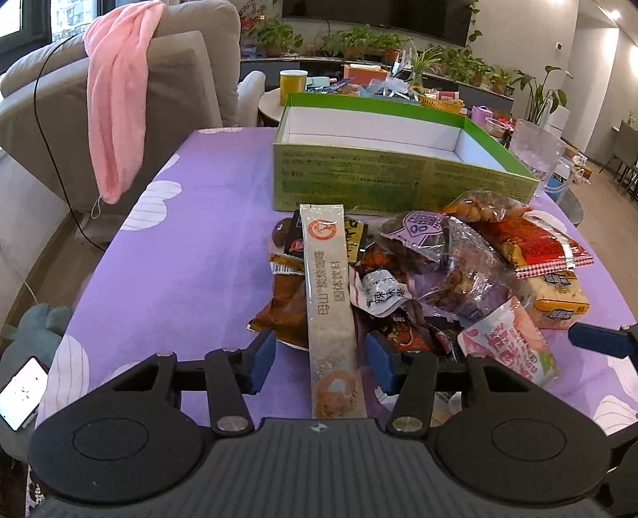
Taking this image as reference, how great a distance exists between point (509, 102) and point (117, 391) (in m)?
3.15

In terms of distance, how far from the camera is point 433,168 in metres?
0.24

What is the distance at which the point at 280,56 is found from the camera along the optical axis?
6.107 ft

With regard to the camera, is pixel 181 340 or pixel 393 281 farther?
pixel 393 281

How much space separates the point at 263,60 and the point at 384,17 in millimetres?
1053

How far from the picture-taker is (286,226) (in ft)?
0.75

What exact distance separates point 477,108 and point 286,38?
5.359 feet

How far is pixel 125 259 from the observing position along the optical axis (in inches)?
8.60

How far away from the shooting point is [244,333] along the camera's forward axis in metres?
0.18

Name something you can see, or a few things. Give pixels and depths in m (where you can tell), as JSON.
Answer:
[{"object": "pink towel", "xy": [116, 100], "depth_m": 0.316}, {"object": "empty green box", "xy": [383, 179], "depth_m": 0.252}, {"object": "long silver stick packet", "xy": [329, 311], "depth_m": 0.169}, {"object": "phone", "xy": [20, 393]}, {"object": "purple tablecloth", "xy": [191, 255], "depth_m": 0.228}, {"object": "round side table", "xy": [269, 105], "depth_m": 0.844}]

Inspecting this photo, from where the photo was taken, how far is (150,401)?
6.1 centimetres

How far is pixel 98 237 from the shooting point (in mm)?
716

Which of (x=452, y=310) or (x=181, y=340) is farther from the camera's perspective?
(x=452, y=310)

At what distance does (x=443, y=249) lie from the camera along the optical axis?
8.18 inches

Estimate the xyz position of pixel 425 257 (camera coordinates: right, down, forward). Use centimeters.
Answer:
(7.7, -0.7, 20.5)

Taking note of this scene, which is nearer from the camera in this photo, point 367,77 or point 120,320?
point 120,320

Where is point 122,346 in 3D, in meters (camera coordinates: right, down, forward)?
(-0.132, 0.053, 0.165)

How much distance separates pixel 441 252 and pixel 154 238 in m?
0.24
